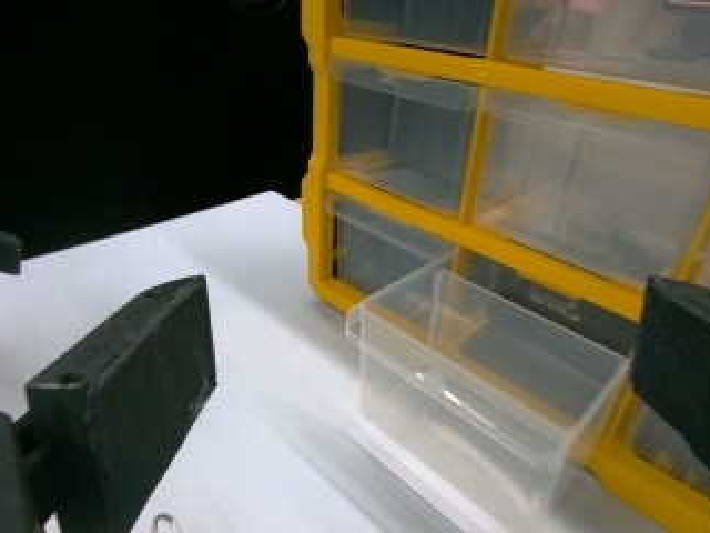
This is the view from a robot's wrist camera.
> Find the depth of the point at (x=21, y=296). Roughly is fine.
About 42 centimetres.
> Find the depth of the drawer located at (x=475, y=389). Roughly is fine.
About 20 centimetres.
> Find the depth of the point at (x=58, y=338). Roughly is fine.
About 38 centimetres.
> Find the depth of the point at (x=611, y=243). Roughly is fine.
About 24 centimetres.
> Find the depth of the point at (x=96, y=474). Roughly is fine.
About 6 centimetres.
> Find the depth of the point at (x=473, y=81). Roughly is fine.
About 26 centimetres.
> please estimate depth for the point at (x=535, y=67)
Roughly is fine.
About 24 centimetres.
